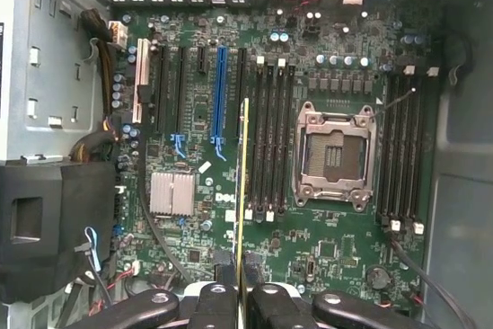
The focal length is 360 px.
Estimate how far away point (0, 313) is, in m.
0.327
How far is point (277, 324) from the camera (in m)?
0.085
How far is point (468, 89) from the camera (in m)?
0.294
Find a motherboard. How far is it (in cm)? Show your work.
Location: (335, 79)
Endpoints: (122, 143), (432, 149)
Span in the image = sqrt((432 - 122)**2 + (149 - 143)**2) = 310 px
Physical span ~ 30.8 cm
Depth = focal length * physical span / span in the image = 360 * 30.8 / 310 = 35.8 cm
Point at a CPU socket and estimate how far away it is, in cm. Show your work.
Location: (333, 162)
Endpoints: (331, 200), (336, 113)
Span in the image = sqrt((336 - 331)**2 + (200 - 113)**2) = 87 px
Physical span ~ 8.4 cm
Depth = focal length * physical span / span in the image = 360 * 8.4 / 87 = 34.8 cm
